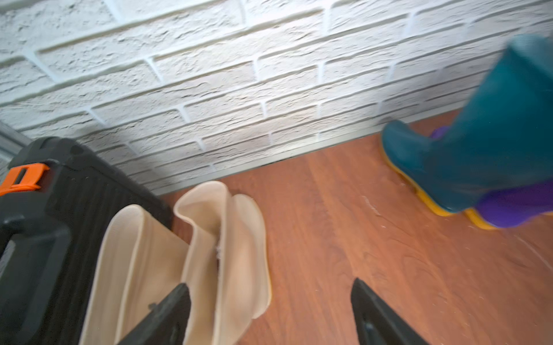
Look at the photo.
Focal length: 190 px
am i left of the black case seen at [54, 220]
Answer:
No.
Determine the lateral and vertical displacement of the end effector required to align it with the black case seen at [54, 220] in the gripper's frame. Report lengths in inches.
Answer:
It's 10.8 inches left and 2.6 inches down.
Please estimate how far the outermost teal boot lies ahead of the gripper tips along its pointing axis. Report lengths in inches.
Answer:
9.8 inches in the pointing direction.
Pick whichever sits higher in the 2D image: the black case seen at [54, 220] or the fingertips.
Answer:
In the 2D image, the black case seen at [54, 220] appears higher than the fingertips.
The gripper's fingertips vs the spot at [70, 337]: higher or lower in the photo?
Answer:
The gripper's fingertips are higher in the photo.
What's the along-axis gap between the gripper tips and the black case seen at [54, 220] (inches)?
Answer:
5.2 inches in the pointing direction.
